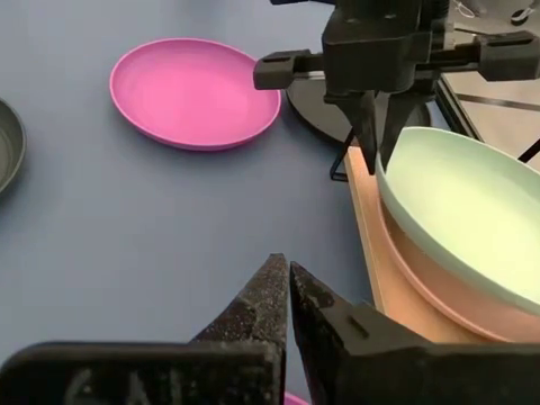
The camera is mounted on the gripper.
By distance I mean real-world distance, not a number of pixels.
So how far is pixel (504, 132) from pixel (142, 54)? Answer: 204.6 centimeters
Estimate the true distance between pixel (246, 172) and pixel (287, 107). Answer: 12.1 centimeters
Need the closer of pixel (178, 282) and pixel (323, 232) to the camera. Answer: pixel (178, 282)
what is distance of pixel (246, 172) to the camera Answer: 37.9 centimeters
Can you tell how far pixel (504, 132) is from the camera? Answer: 194.4 centimeters
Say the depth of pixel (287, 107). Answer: 45.2 centimeters
